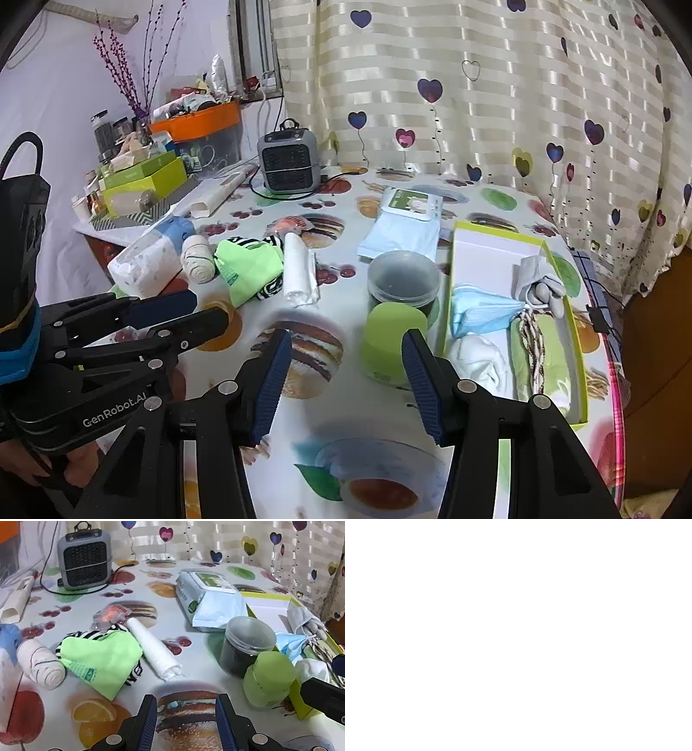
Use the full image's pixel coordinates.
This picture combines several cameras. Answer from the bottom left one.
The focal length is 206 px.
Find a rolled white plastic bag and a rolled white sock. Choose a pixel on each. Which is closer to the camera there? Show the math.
Rolled white plastic bag: pixel (153, 649), depth ≈ 25.5 cm
Rolled white sock: pixel (41, 662), depth ≈ 19.8 cm
Compare the depths: 19.8 < 25.5
Closer: rolled white sock
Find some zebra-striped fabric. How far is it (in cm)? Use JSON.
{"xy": [136, 669], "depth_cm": 25.5}
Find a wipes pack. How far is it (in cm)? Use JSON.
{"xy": [208, 597], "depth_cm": 31.1}
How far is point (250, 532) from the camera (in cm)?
62.6
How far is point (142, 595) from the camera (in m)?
0.419
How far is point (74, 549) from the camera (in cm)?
33.8
